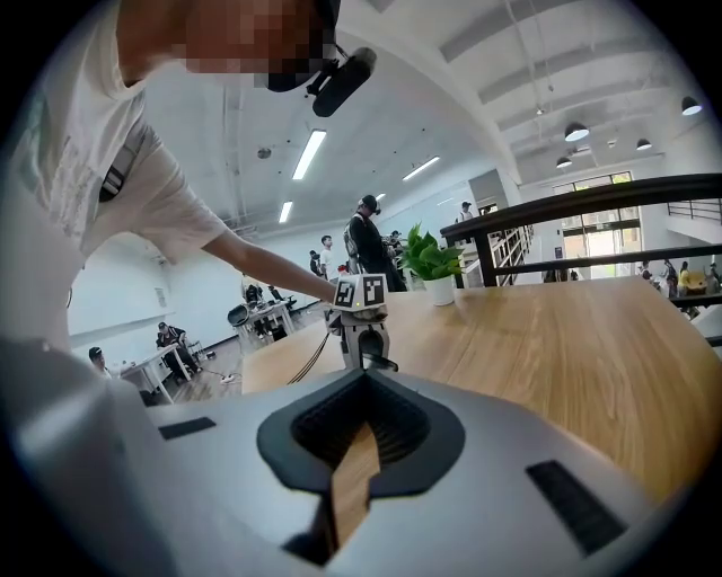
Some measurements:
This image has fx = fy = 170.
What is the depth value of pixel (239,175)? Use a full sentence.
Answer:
Seen from the camera, pixel (239,175) lies at a depth of 266cm.
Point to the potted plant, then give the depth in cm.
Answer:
(436,271), 51cm
